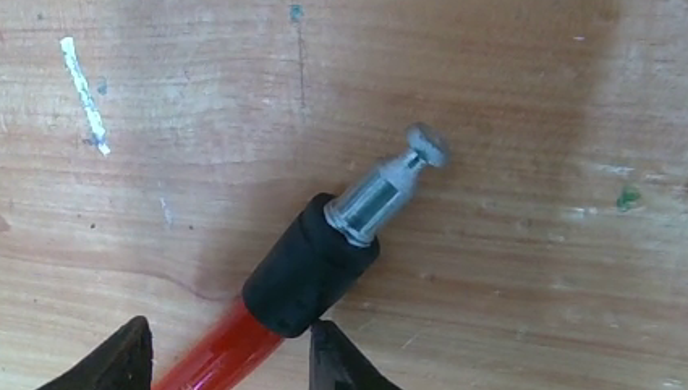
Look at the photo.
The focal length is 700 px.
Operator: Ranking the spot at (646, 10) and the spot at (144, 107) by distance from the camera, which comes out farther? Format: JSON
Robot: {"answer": "spot at (144, 107)"}
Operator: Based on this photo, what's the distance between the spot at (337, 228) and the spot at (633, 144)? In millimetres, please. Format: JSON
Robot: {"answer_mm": 53}
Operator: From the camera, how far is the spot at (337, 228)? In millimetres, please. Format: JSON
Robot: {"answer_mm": 134}
